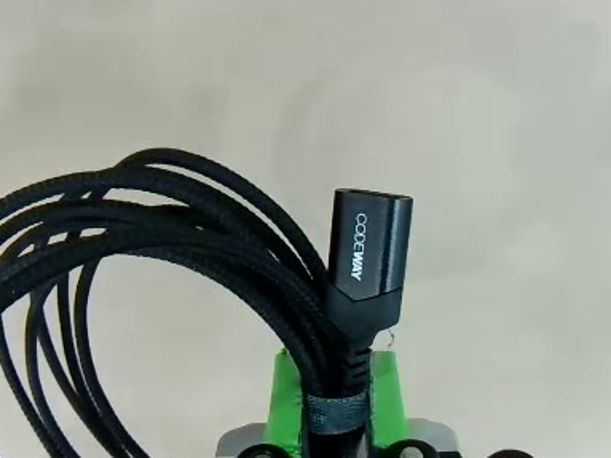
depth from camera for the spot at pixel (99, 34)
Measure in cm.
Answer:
26.6 cm
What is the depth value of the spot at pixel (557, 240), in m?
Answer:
0.281 m
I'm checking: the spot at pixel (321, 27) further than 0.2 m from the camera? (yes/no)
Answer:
yes
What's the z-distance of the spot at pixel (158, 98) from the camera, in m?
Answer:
0.273 m
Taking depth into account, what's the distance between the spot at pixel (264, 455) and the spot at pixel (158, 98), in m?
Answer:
0.210 m
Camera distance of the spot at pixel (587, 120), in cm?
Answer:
26.2 cm
